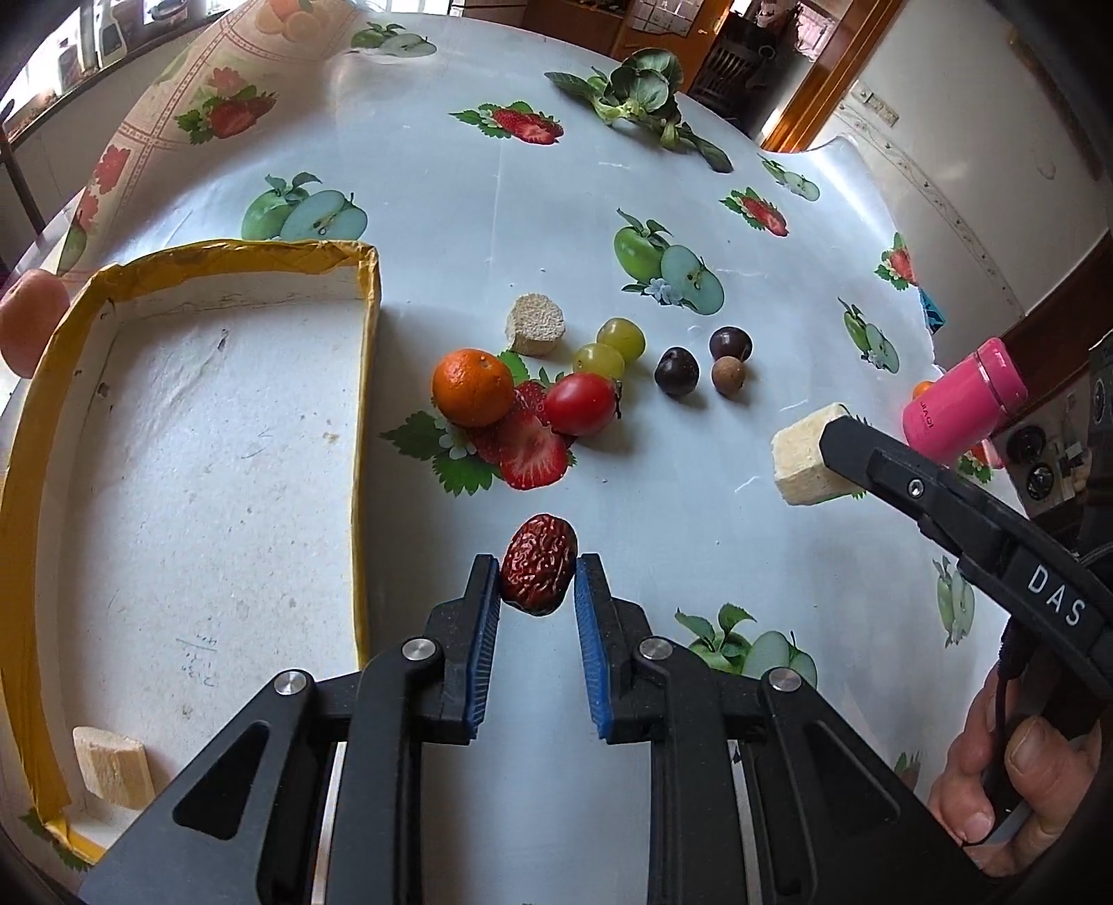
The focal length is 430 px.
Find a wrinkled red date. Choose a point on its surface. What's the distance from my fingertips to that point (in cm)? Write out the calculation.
Where the fingertips would meet: pixel (534, 568), depth: about 13.1 cm
Wrinkled red date: pixel (539, 564), depth: about 11.5 cm
Forward = object depth - fingertip depth = 11.5 - 13.1 = -1.6 cm
Right of the fingertips: about 0.1 cm
Down from the fingertips: about -0.5 cm
Distance = sqrt(forward^2 + right^2 + down^2) = sqrt((-1.6)^2 + 0.1^2 + (-0.5)^2) = 1.7 cm
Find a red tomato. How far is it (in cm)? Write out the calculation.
Pixel: (581, 404)
Edge pixels: (544, 404), (617, 404)
Apparent size = 617 - 544 = 73 px
Physical size: about 3.3 cm
Distance from the camera = focal length * physical size / apparent size = 430 * 3.3 / 73 = 19.4 cm
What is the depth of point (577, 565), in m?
0.119
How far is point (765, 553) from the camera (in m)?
0.201
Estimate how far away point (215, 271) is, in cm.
16.5
